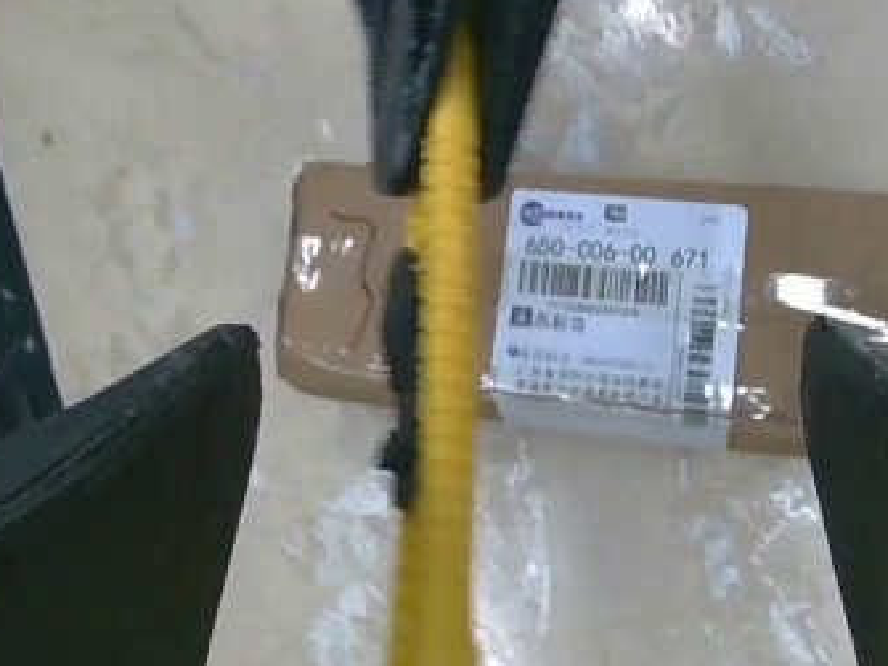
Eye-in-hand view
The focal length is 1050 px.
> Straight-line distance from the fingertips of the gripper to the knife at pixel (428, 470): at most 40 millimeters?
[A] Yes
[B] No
[A]
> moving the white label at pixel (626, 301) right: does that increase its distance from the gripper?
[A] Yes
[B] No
[A]
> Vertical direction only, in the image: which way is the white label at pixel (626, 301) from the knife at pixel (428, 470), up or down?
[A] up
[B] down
[A]
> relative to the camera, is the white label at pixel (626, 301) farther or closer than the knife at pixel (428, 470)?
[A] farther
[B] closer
[A]
